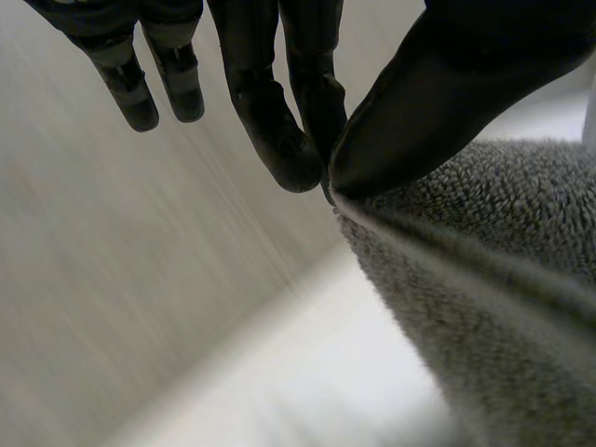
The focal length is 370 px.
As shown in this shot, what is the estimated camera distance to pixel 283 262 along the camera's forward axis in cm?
68.8

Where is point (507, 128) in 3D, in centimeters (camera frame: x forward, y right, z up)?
(78.1, 45.0, 21.0)

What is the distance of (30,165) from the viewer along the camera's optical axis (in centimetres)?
52.3

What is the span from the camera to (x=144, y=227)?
58.9 centimetres

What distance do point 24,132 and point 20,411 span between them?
15.89 inches

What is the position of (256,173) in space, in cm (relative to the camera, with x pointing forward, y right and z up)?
(66.3, -7.7, 9.6)

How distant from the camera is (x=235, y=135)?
0.645 metres

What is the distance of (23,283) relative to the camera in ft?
1.721

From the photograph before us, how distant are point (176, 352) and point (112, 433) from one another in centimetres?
15.2

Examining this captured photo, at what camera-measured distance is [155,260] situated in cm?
59.7

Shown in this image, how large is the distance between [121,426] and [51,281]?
0.254m

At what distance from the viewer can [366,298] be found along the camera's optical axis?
515 mm

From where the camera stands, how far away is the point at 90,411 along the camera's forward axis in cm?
56.3

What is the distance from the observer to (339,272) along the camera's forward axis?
627mm

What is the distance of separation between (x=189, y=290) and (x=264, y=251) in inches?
5.75

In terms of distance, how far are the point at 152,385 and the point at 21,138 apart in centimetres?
42.5

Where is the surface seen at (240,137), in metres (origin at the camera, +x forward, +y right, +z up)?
(0.649, -0.103, 0.159)

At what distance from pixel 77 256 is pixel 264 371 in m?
0.331
